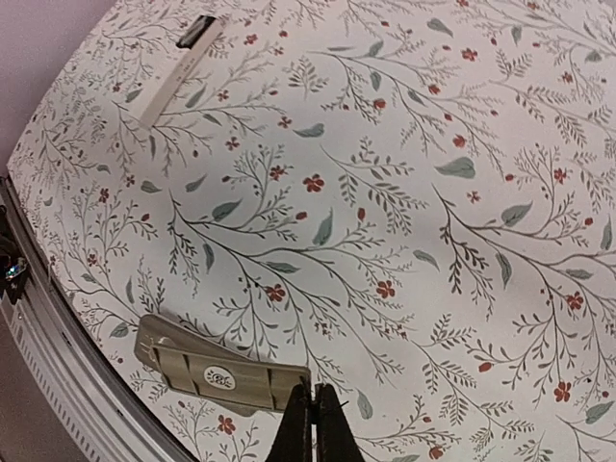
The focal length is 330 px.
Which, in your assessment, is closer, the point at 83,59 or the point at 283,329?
the point at 283,329

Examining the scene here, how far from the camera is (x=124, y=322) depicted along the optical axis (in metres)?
0.297

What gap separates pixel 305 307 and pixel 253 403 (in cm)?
15.6

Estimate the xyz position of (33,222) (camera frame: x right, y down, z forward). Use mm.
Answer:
(-418, -9, 375)

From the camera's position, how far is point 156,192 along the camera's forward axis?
1.033 feet

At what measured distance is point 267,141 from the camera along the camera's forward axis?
11.55 inches

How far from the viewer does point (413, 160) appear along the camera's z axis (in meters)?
0.257

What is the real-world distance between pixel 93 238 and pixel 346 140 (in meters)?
0.303

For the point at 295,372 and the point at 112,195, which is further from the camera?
the point at 112,195

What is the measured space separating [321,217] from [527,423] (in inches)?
9.70

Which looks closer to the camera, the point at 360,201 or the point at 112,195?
the point at 360,201

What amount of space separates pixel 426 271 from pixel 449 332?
0.050 m

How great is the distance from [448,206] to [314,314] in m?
0.136

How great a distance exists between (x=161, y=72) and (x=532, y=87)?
0.390 meters

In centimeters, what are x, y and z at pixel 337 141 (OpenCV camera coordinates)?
(2.4, -7.5, 27.6)

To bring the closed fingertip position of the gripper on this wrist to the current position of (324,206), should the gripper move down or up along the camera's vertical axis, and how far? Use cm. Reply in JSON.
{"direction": "up", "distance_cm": 7.0}

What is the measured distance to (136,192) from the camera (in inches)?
12.71

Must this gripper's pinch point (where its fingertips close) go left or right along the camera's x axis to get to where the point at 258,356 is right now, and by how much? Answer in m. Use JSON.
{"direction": "left", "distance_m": 0.044}

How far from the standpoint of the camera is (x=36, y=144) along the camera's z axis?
414 mm

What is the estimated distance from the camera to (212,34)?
33.2 cm

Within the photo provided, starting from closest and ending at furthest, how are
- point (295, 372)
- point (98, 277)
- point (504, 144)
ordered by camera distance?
point (295, 372) < point (504, 144) < point (98, 277)

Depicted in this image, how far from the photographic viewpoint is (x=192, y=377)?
100 millimetres

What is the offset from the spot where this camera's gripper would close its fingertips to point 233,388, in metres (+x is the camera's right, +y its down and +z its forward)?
(-0.027, 0.001, 0.005)

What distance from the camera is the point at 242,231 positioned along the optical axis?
0.281 meters

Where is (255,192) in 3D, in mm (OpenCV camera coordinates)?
(-48, -32, 286)

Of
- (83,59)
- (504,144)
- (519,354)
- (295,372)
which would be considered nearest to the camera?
(295,372)

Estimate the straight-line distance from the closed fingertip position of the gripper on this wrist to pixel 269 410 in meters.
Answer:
0.019
